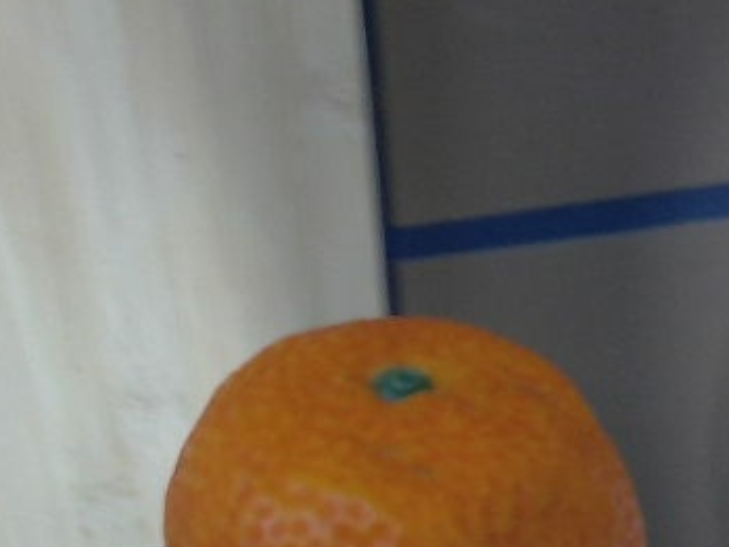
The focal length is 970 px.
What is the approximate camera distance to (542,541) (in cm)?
12.7

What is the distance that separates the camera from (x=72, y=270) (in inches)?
10.19

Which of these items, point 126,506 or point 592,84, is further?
point 126,506

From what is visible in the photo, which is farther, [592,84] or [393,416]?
[592,84]

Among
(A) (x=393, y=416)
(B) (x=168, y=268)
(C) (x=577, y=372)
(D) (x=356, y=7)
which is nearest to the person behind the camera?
(A) (x=393, y=416)

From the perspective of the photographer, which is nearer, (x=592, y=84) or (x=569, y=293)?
(x=592, y=84)

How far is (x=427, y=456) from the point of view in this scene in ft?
0.426

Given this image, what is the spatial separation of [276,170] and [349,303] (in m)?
0.043

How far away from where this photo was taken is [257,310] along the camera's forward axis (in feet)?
0.869

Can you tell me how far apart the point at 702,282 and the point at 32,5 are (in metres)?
0.191

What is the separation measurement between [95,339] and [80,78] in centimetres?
7.3

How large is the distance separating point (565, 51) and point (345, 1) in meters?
0.058

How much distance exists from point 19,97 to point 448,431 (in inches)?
6.27

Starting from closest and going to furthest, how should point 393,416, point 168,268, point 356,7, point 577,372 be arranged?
1. point 393,416
2. point 356,7
3. point 168,268
4. point 577,372

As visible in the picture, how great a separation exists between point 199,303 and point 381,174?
0.061 metres

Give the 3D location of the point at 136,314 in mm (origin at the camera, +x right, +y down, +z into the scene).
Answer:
(-63, 11, 264)

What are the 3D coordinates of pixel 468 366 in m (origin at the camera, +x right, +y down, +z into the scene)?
(0.016, 0.014, 0.147)

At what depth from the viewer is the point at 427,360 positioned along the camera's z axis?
0.148m

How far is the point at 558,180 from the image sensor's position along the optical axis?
0.856 feet

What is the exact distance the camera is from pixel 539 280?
272 mm

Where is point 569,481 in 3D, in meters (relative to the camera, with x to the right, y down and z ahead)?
(0.028, 0.028, 0.133)

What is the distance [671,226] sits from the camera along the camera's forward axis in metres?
0.266

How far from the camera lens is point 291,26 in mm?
236
